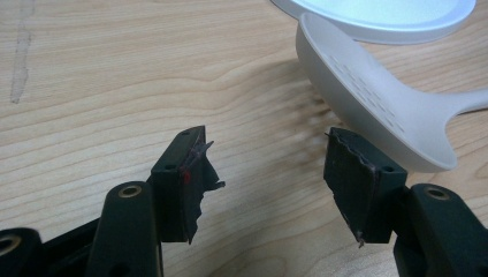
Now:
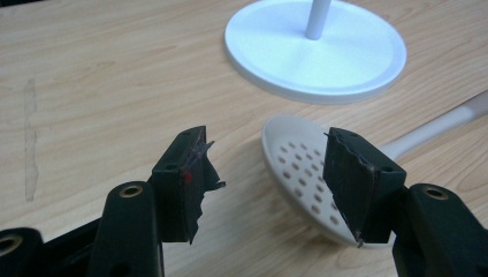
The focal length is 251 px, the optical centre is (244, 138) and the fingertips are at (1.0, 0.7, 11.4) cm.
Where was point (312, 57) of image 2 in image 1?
out of view
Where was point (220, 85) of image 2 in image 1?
[248, 11]
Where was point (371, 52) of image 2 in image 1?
out of view
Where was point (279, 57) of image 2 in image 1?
out of view
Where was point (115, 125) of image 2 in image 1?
[123, 37]
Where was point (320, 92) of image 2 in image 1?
[369, 26]
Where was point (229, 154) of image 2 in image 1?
[254, 80]
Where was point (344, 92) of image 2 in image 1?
[398, 29]
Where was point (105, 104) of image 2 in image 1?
[113, 16]
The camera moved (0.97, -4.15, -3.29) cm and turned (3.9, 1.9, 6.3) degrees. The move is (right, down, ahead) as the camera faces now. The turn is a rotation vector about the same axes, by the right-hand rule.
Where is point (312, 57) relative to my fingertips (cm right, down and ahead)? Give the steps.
Match in image 1: out of view, so can't triangulate
Depth ≈ 27.5 cm
Right of the camera = (x - centre x) · depth / focal length = (312 - 244) · 27.5 / 251 = 7.5 cm
Down from the camera = (y - centre y) · depth / focal length = (57 - 138) · 27.5 / 251 = -8.9 cm
From the fingertips = (right, down, depth) - fingertips = (7.5, -8.9, 27.5) - (1.0, 0.7, 11.4) = (6.5, -9.6, 16.1) cm
If I closed now, would that point be between the fingertips? no
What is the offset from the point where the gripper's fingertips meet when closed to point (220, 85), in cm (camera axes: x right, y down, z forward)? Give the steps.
Match in image 1: (248, 11)
Lens distortion: small
Corrected for the turn = (248, 11) rotated by (-3.9, -1.9, -6.3) degrees = (227, 32)
Parallax in y = 32 - 85 = -53 px
Pixels from centre = 32 - 138 = -106 px
Depth = (focal length · move down - pixels from centre · move ahead) / parallax = (251 · (-4.15) - (-106) · (-3.29)) / (-53) = (-1041.65 - 348.74) / (-53) = -1390.39 / (-53) = 26.2 cm
Right of the camera = (x - centre x) · depth / focal length = (220 - 244) · 26.2 / 251 = -2.5 cm
Down from the camera = (y - centre y) · depth / focal length = (85 - 138) · 26.2 / 251 = -5.5 cm
From the fingertips = (right, down, depth) - fingertips = (-2.5, -5.5, 26.2) - (1.0, 0.7, 11.4) = (-3.5, -6.2, 14.8) cm
If I closed now, would that point be between the fingertips? no
